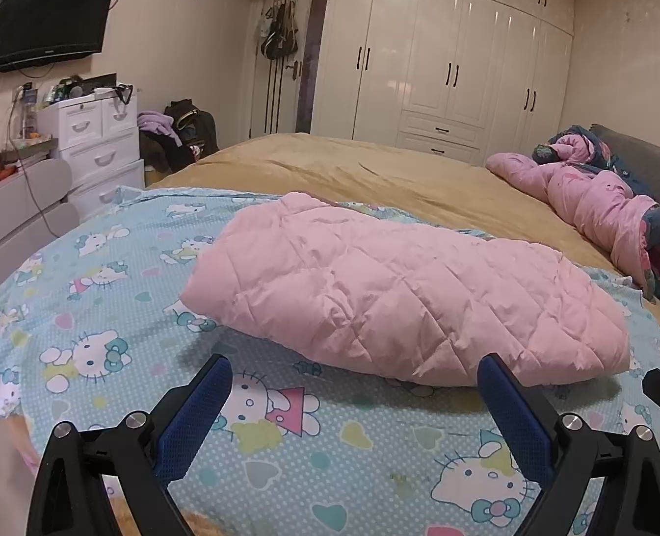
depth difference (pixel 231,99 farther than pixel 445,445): 2.54 m
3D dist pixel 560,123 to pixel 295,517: 3.31 m
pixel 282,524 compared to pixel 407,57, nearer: pixel 282,524
